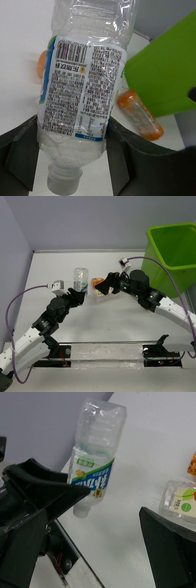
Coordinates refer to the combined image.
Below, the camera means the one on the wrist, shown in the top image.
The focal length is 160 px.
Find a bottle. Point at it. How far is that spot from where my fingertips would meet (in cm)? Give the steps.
Where the fingertips would meet: pixel (73, 117), depth ≈ 14.9 cm
Bottle: pixel (83, 90), depth ≈ 11.0 cm
Ahead = object depth - fingertip depth = 11.0 - 14.9 = -3.9 cm
Right of the fingertips ≈ 0.8 cm
Down from the fingertips ≈ -2.3 cm
Distance = √(ahead² + right² + down²) = √((-3.9)² + 0.8² + (-2.3)²) = 4.6 cm
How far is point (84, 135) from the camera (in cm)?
11.3
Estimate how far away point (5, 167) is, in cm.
7.0
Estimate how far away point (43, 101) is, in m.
0.116
